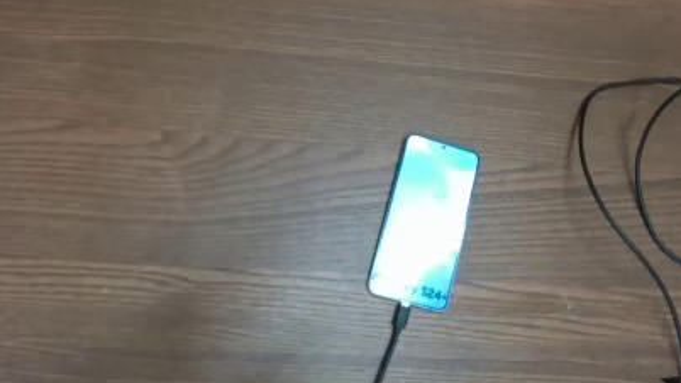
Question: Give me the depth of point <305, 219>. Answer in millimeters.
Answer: 506 millimeters

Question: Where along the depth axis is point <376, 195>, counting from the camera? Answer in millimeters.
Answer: 521 millimeters

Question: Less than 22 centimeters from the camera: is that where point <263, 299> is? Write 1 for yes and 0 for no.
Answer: 0

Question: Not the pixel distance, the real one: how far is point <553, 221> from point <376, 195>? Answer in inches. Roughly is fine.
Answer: 7 inches

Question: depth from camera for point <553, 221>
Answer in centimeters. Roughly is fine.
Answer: 54 centimeters

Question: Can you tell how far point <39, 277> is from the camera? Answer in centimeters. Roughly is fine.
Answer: 46 centimeters

